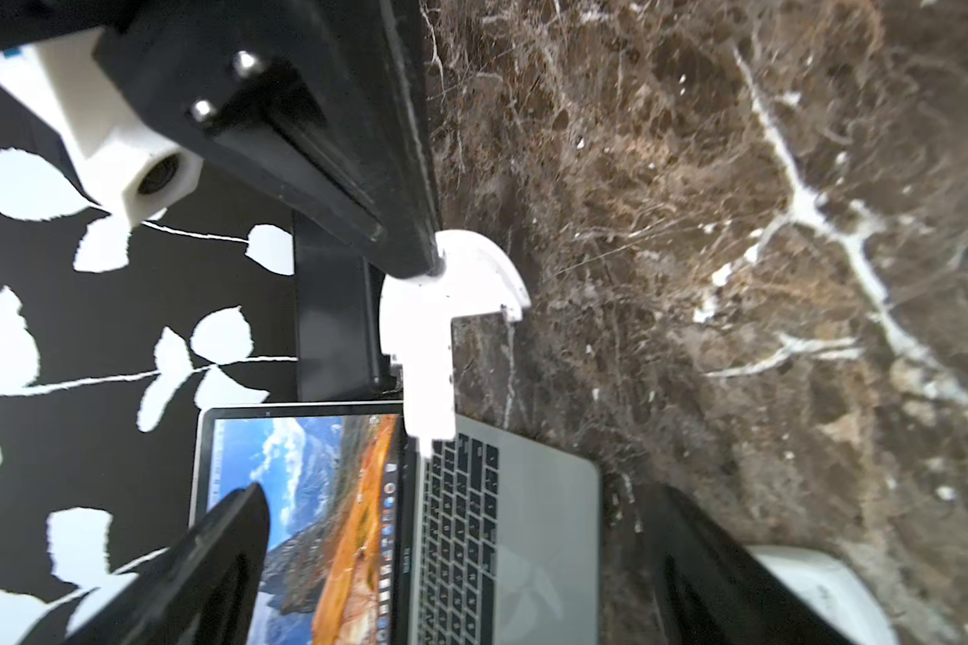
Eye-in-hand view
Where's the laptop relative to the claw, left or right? left
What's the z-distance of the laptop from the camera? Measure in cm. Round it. 41 cm
